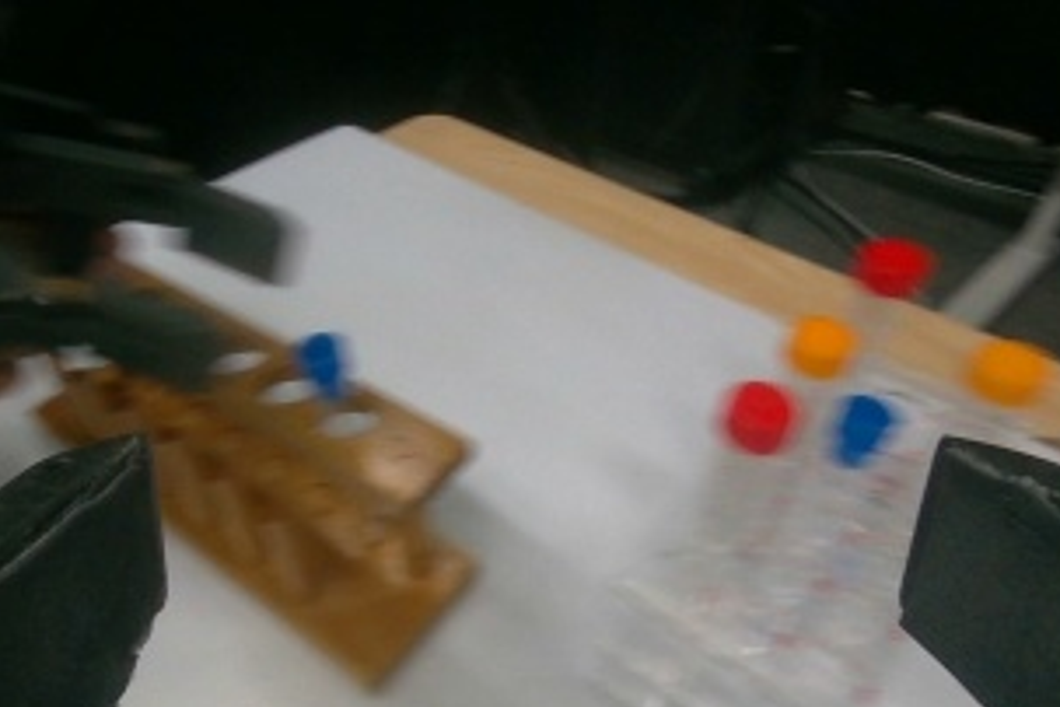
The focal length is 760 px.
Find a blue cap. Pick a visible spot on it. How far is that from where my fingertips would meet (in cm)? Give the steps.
Where the fingertips would meet: at (513, 477), depth ~ 11.2 cm
Blue cap: at (869, 418), depth ~ 22.0 cm
Forward = object depth - fingertip depth = 22.0 - 11.2 = 10.8 cm
Right of the fingertips ~ 11.2 cm
Down from the fingertips ~ -0.9 cm
Distance = sqrt(forward**2 + right**2 + down**2) = sqrt(10.8**2 + 11.2**2 + (-0.9)**2) = 15.6 cm
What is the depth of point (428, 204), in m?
0.543
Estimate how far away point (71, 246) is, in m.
0.249
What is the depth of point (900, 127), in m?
1.864
